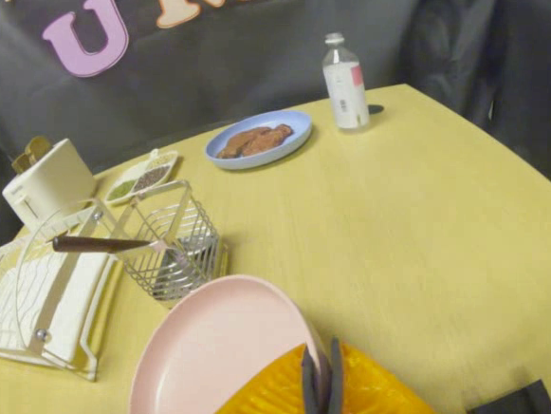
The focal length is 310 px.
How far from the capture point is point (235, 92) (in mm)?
829

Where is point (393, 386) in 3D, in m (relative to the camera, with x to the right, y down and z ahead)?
(0.040, 0.074, 0.087)

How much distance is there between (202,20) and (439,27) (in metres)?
0.634

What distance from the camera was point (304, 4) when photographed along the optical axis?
64.0cm

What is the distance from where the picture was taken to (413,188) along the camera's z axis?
15.52 inches

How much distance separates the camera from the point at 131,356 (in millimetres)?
294

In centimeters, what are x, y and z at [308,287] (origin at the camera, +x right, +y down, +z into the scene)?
(3.4, 9.8, 32.0)

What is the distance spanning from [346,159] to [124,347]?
44.9 cm

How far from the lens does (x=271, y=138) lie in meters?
0.593

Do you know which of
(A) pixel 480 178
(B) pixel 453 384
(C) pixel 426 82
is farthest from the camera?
(C) pixel 426 82

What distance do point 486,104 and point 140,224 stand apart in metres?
0.983

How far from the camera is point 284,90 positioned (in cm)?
81.8

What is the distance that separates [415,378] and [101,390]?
1.129 feet

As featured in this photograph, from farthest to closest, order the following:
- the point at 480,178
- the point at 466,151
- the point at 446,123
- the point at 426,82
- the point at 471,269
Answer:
the point at 426,82
the point at 446,123
the point at 466,151
the point at 480,178
the point at 471,269

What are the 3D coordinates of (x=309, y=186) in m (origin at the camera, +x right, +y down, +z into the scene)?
(0.050, -0.035, 0.462)

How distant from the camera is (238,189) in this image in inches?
20.08

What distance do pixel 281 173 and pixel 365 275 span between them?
0.867 feet

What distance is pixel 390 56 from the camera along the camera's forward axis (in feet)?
2.310

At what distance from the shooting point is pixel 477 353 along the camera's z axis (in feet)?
0.646

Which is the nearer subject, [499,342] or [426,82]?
[499,342]

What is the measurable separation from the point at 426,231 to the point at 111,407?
0.441 meters

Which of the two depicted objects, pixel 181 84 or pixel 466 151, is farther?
pixel 181 84

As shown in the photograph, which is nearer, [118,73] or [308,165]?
[308,165]
